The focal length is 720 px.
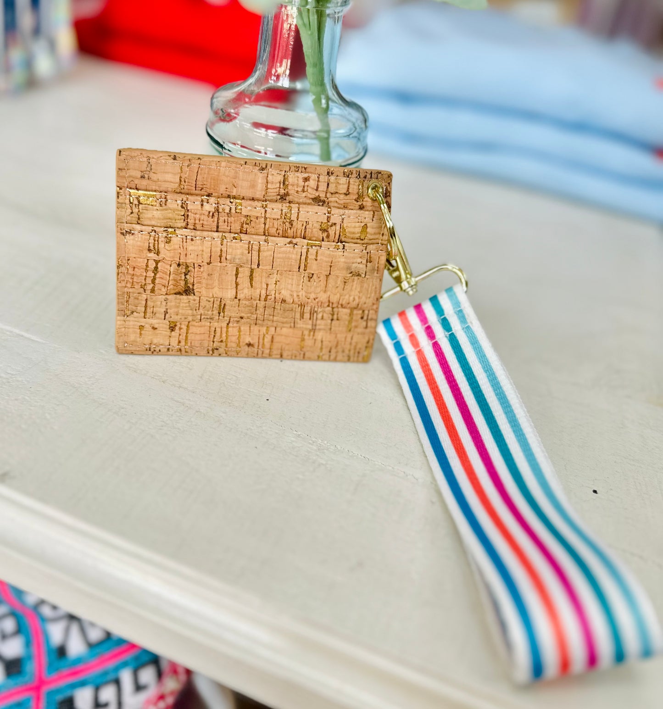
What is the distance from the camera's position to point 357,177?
38 centimetres

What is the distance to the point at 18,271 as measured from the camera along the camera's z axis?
1.47 feet

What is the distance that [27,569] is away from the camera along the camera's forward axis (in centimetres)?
32

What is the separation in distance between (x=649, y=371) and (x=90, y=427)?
35cm

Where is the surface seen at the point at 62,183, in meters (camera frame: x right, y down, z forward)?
(-0.21, -0.13, 0.57)

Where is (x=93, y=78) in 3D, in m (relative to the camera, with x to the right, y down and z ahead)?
(-0.26, -0.30, 0.78)

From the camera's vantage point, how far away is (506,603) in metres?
0.27

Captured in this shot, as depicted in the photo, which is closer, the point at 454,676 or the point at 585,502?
the point at 454,676

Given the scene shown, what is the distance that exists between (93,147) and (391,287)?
0.31 m

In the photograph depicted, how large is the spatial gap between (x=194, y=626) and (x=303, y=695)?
0.17 ft

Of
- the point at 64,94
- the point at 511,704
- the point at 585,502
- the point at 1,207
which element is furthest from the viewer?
the point at 64,94

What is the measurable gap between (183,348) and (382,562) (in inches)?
6.8

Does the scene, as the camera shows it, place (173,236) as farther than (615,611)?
Yes

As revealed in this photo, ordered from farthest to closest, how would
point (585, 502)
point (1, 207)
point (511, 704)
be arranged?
point (1, 207), point (585, 502), point (511, 704)

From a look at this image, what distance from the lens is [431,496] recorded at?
0.34 m

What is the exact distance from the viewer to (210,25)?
2.58 feet

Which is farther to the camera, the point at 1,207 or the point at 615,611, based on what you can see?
the point at 1,207

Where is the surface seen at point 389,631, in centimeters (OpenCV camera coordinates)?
(2, 10, 27)

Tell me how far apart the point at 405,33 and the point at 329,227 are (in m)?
0.44

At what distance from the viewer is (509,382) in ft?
1.29

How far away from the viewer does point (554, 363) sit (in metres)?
0.46

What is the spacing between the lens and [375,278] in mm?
398

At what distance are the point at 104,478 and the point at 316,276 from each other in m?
0.15
